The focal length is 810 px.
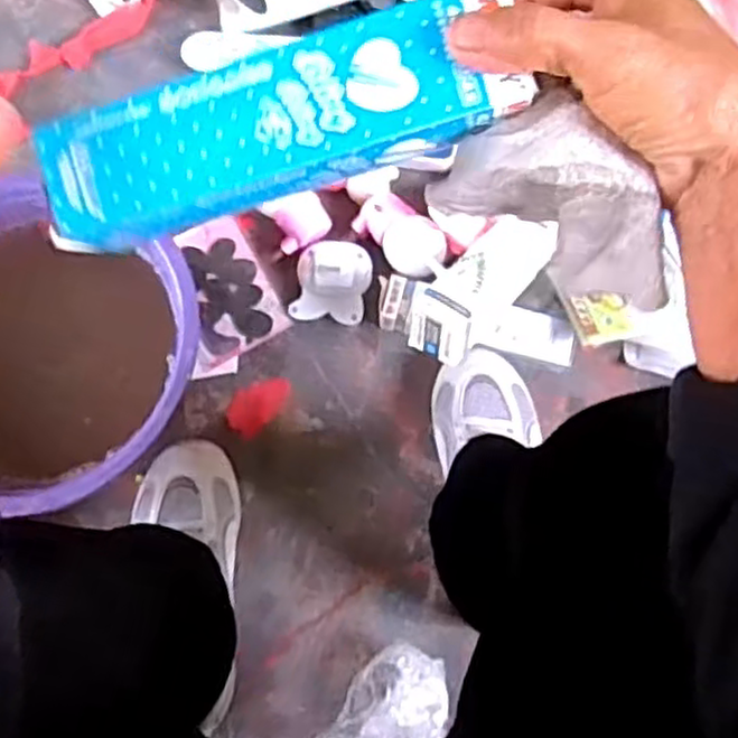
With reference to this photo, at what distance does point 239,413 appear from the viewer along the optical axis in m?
0.79

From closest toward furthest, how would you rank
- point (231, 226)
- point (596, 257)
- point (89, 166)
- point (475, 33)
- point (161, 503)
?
point (475, 33) → point (89, 166) → point (596, 257) → point (161, 503) → point (231, 226)

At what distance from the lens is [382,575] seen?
76.8 cm

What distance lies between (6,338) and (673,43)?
695mm

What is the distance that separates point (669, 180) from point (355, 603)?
0.56 metres

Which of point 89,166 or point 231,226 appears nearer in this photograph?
point 89,166

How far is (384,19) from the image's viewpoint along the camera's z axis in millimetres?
272

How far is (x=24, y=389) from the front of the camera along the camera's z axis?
2.647ft

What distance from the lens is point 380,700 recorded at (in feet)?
2.31

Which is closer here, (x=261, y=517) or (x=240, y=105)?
(x=240, y=105)

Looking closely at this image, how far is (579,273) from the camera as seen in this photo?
335 millimetres

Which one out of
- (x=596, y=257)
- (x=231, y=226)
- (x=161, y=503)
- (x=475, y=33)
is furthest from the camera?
(x=231, y=226)

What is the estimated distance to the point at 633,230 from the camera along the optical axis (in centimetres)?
29.7

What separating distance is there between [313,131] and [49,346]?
610 millimetres

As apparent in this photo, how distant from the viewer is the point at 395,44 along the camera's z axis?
0.27 meters

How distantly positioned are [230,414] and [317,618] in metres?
0.20

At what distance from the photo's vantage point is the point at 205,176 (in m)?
0.29

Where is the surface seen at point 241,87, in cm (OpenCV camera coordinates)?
(-4.6, -10.0, 28.0)

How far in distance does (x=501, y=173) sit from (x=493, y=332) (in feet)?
1.57

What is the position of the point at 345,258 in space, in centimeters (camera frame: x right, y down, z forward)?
(-2.3, -10.8, 77.6)

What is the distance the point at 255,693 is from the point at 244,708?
15 millimetres

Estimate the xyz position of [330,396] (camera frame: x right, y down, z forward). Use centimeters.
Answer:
(-3.7, 2.6, 78.3)

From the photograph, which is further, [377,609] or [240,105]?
[377,609]
